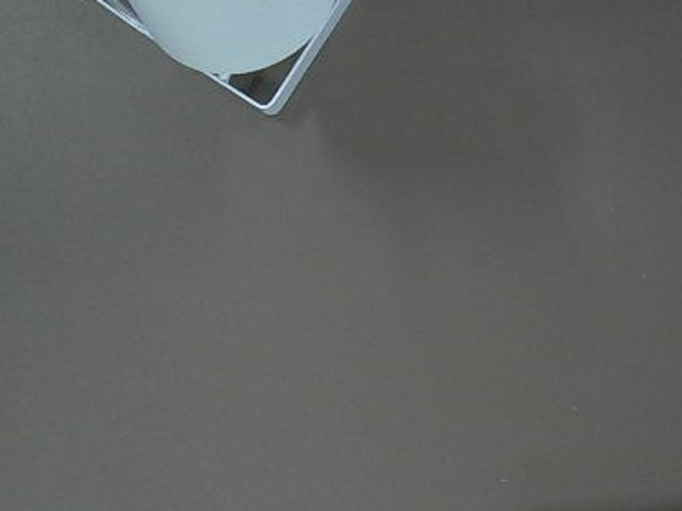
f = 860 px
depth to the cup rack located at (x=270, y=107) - 16 inches
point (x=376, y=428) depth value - 15 inches
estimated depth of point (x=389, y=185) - 15 inches
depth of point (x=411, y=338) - 15 inches
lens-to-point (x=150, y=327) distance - 16 inches
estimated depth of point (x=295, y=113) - 16 inches
